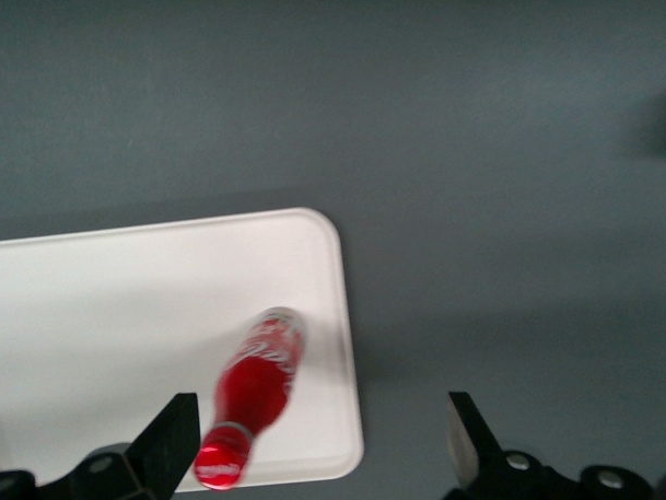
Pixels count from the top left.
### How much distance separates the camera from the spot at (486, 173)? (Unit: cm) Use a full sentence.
The camera's distance to the spot at (486, 173) comes out to 36 centimetres.

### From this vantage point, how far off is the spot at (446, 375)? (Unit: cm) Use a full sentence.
The range from the camera to the spot at (446, 375) is 39 centimetres.

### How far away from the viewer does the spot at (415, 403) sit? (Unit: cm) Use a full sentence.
The distance from the camera to the spot at (415, 403) is 40 centimetres.

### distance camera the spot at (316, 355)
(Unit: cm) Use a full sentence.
The spot at (316, 355) sits 39 centimetres from the camera.

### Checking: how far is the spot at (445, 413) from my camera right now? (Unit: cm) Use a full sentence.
The spot at (445, 413) has a depth from the camera of 40 centimetres.

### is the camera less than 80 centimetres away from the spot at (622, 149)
yes

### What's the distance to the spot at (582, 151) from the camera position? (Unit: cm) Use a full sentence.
The spot at (582, 151) lies at roughly 35 centimetres from the camera.

